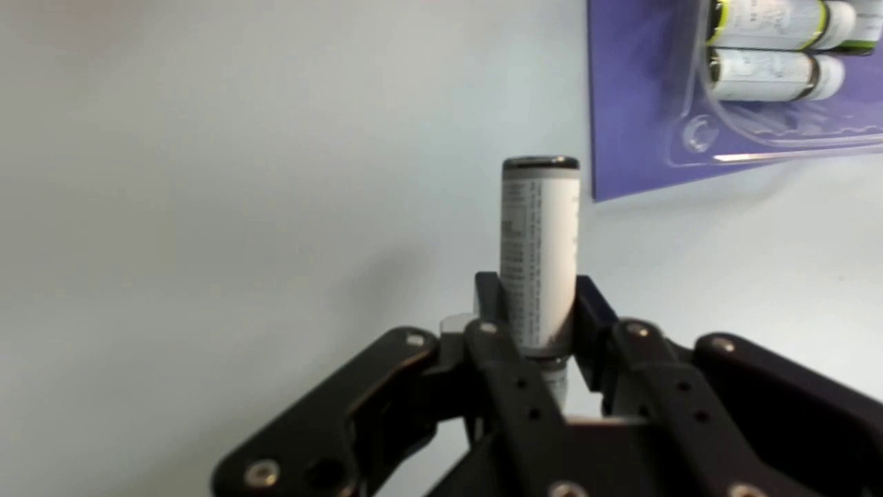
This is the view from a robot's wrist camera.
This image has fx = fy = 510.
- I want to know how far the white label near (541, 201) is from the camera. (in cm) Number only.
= 14.7
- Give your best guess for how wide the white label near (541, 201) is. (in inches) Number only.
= 0.9
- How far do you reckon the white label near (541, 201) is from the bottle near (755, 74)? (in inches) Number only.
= 5.8
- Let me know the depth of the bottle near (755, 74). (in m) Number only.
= 0.224
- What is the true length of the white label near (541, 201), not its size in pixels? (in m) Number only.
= 0.054
